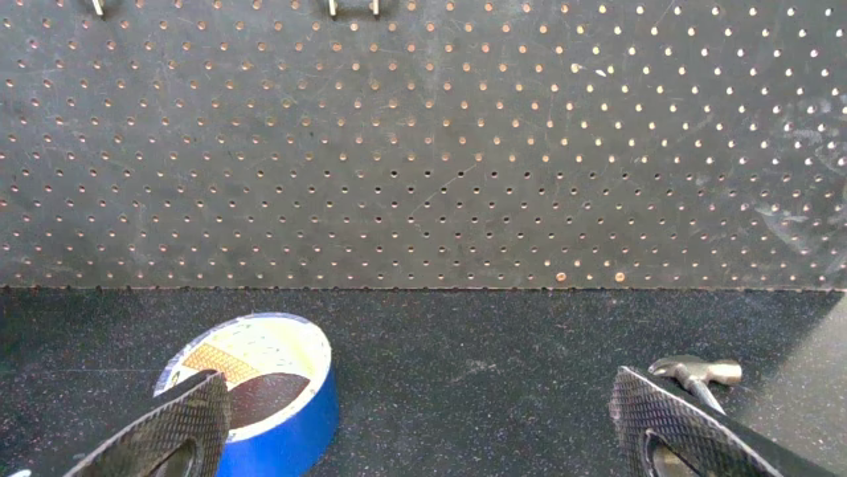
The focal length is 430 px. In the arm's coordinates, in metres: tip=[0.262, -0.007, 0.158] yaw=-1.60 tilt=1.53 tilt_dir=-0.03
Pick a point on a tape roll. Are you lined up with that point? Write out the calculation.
Tape roll: at (269, 350)
Going straight down, the gripper lands: below the image
Offset right in the image ≈ -0.101 m
Offset up in the image ≈ 0.136 m
Image right, in the arm's axes = (cos(yaw), sin(yaw)) = (cos(-1.60), sin(-1.60)) = (-0.029, -1.000)
Image up, in the arm's axes = (-sin(yaw), cos(yaw)) = (1.000, -0.029)
Move = offset right × image right + offset up × image up = -0.101 × (-0.029, -1.000) + 0.136 × (1.000, -0.029) = (0.139, 0.097) m
Goal = tip + move = (0.262, -0.007) + (0.139, 0.097) = (0.401, 0.090) m
Length of the move = √(0.139² + 0.097²) = 0.169 m
Lined up (within 0.02 m)? 0.169 ≥ 0.02, so no
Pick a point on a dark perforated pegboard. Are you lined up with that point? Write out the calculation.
Dark perforated pegboard: at (531, 145)
Going straight down, the gripper lands: below the image
Offset right in the image ≈ 0.078 m
Offset up in the image ≈ 0.253 m
Image right, in the arm's axes = (cos(yaw), sin(yaw)) = (cos(-1.60), sin(-1.60)) = (-0.029, -1.000)
Image up, in the arm's axes = (-sin(yaw), cos(yaw)) = (1.000, -0.029)
Move = offset right × image right + offset up × image up = 0.078 × (-0.029, -1.000) + 0.253 × (1.000, -0.029) = (0.251, -0.085) m
Goal = tip + move = (0.262, -0.007) + (0.251, -0.085) = (0.513, -0.092) m
Length of the move = √(0.251² + (-0.085)²) = 0.265 m
Lined up (within 0.02 m)? 0.265 ≥ 0.02, so no
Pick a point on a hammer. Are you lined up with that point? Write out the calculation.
Hammer: at (686, 369)
Going straight down, the gripper lands: below the image
Offset right in the image ≈ 0.166 m
Offset up in the image ≈ 0.129 m
Image right, in the arm's axes = (cos(yaw), sin(yaw)) = (cos(-1.60), sin(-1.60)) = (-0.029, -1.000)
Image up, in the arm's axes = (-sin(yaw), cos(yaw)) = (1.000, -0.029)
Move = offset right × image right + offset up × image up = 0.166 × (-0.029, -1.000) + 0.129 × (1.000, -0.029) = (0.124, -0.170) m
Goal = tip + move = (0.262, -0.007) + (0.124, -0.170) = (0.386, -0.177) m
Length of the move = √(0.124² + (-0.170)²) = 0.210 m
Lined up (within 0.02 m)? 0.210 ≥ 0.02, so no
